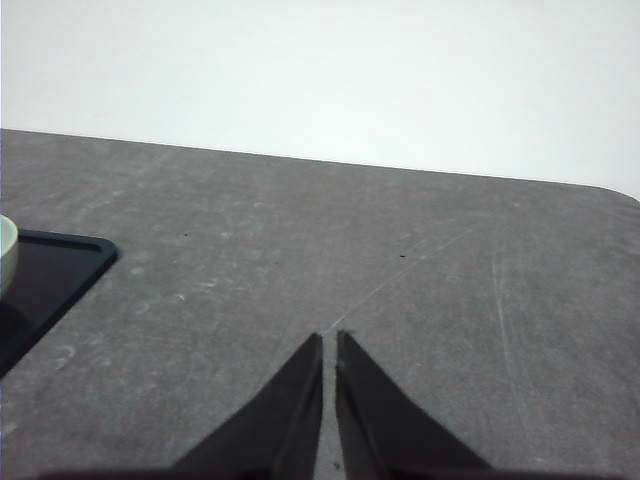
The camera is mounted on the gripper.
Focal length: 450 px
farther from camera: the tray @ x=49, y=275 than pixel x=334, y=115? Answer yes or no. no
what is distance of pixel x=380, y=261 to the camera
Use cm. 45.6 cm
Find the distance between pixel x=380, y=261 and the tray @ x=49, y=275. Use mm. 295 mm
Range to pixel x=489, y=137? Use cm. 69.5 cm
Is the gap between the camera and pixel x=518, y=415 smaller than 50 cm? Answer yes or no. yes
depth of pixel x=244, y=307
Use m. 0.370 m
